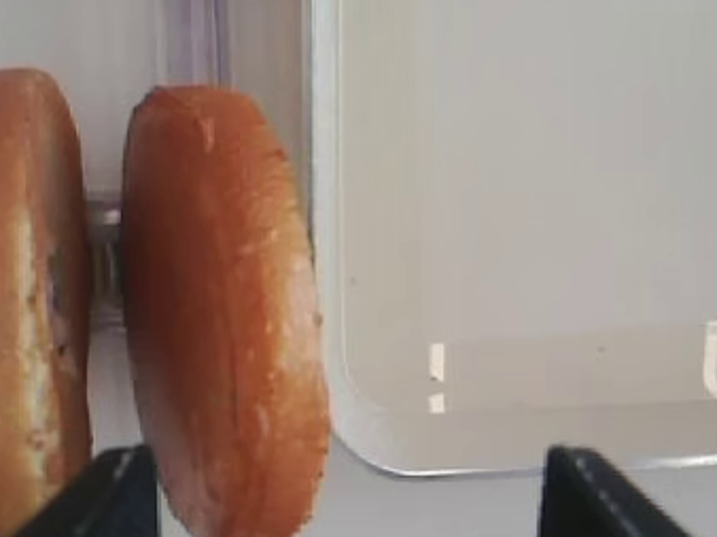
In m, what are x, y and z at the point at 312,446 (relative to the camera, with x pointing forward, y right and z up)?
(0.179, -0.008, -0.031)

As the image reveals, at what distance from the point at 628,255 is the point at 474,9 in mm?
80

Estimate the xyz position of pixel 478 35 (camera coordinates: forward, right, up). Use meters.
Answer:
(0.271, 0.031, 0.061)

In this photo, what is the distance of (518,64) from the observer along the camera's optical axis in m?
0.275

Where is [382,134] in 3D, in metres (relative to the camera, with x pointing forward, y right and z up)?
(0.272, 0.006, 0.035)

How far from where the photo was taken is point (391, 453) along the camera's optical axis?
0.267m

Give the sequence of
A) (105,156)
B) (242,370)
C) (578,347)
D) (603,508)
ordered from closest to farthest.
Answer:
(603,508) < (242,370) < (105,156) < (578,347)

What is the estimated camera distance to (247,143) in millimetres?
185

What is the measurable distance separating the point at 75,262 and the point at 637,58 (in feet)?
0.517

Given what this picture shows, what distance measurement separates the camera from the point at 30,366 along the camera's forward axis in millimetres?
167

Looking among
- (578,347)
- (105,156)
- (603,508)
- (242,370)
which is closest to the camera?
(603,508)

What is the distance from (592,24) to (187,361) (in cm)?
15.0

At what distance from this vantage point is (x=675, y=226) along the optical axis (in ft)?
0.947

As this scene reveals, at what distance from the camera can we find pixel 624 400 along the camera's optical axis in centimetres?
29.5

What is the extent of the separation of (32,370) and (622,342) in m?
0.177

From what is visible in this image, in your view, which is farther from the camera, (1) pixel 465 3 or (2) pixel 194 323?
(1) pixel 465 3

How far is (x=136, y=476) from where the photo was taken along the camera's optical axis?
10.8 cm

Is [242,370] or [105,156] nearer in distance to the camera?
[242,370]

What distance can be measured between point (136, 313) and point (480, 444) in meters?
0.099

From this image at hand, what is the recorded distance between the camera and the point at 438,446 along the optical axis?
0.898 ft

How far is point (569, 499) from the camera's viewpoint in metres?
0.105

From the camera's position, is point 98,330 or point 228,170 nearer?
point 228,170

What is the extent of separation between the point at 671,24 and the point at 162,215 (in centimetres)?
15.5
